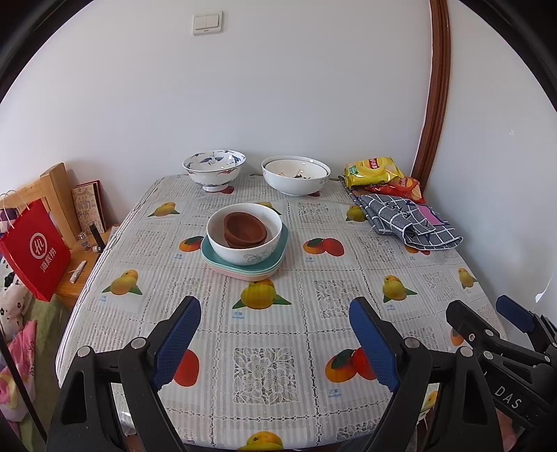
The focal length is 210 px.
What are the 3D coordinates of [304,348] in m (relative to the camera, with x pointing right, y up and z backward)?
(0.040, -0.144, -0.264)

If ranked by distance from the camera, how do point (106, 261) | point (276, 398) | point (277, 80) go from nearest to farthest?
point (276, 398) → point (106, 261) → point (277, 80)

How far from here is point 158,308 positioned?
0.947ft

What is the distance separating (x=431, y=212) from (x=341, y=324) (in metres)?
0.467

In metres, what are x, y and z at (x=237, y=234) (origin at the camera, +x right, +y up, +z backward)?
(-0.061, 0.012, -0.343)

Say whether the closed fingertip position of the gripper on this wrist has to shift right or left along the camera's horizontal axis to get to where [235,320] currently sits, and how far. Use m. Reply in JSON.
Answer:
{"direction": "left", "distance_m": 0.056}

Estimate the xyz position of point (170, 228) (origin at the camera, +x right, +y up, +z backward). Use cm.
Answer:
(-23.3, 2.9, -43.6)

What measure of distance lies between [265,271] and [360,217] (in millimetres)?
327

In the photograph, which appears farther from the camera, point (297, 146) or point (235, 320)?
point (297, 146)

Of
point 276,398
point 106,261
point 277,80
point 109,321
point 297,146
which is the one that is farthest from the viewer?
point 297,146

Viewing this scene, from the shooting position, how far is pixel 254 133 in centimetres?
61.7

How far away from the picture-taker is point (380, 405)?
19.3 centimetres

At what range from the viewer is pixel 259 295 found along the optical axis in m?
0.329

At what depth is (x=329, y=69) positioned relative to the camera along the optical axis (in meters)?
0.488

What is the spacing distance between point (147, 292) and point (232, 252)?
0.168 metres

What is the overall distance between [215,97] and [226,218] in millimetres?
455

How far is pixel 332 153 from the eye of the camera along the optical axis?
2.223 feet

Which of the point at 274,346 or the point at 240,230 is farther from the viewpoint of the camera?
the point at 240,230

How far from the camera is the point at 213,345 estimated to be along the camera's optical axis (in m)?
0.257

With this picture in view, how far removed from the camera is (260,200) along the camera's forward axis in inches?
21.51

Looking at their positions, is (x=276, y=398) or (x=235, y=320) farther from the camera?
(x=235, y=320)

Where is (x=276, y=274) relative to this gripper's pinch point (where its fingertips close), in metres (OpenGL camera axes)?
(0.002, -0.021, -0.232)

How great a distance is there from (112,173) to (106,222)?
8.26 inches

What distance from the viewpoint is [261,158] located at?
0.671 meters

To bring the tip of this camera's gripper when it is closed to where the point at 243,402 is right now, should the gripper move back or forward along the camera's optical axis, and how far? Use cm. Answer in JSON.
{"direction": "forward", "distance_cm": 7.1}

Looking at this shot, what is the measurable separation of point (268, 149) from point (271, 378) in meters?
0.636

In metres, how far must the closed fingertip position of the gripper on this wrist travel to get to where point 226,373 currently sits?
0.174
